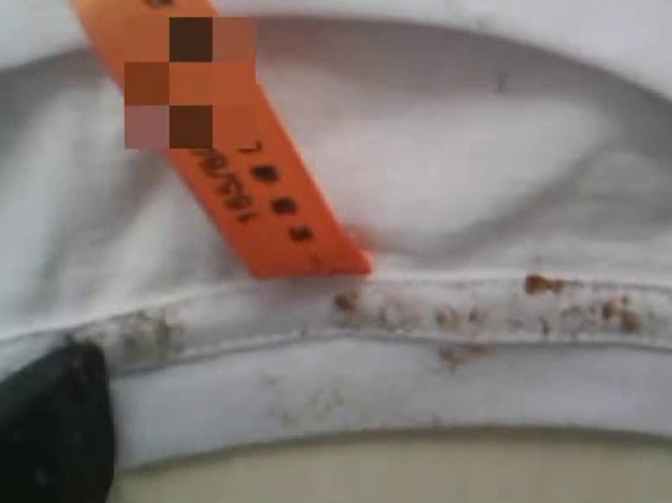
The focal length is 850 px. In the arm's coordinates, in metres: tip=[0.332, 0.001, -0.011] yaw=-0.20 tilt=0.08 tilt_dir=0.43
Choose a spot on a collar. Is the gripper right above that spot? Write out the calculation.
Collar: at (460, 362)
Going straight down, the gripper lands at: (448, 398)
Offset right in the image ≈ 0.001 m
Offset up in the image ≈ 0.005 m
Image right, in the arm's axes = (cos(yaw), sin(yaw)) = (cos(-0.20), sin(-0.20)) = (0.980, -0.199)
Image up, in the arm's axes = (-sin(yaw), cos(yaw)) = (0.199, 0.980)
Move = offset right · image right + offset up · image up = 0.001 · (0.980, -0.199) + 0.005 · (0.199, 0.980) = (0.002, 0.005) m
Target = tip + move = (0.332, 0.001) + (0.002, 0.005) = (0.334, 0.006) m
Length of the move = √(0.002² + 0.005²) = 0.005 m
Lined up (within 0.02 m)? 0.005 < 0.02, so yes
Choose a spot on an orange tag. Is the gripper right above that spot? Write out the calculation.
Orange tag: at (209, 111)
Going straight down, the gripper lands at: (448, 398)
Offset right in the image ≈ -0.028 m
Offset up in the image ≈ 0.044 m
Image right, in the arm's axes = (cos(yaw), sin(yaw)) = (cos(-0.20), sin(-0.20)) = (0.980, -0.199)
Image up, in the arm's axes = (-sin(yaw), cos(yaw)) = (0.199, 0.980)
Move = offset right · image right + offset up · image up = -0.028 · (0.980, -0.199) + 0.044 · (0.199, 0.980) = (-0.019, 0.049) m
Target = tip + move = (0.332, 0.001) + (-0.019, 0.049) = (0.313, 0.050) m
Length of the move = √((-0.019)² + 0.049²) = 0.053 m
Lined up (within 0.02 m)? 0.053 ≥ 0.02, so no
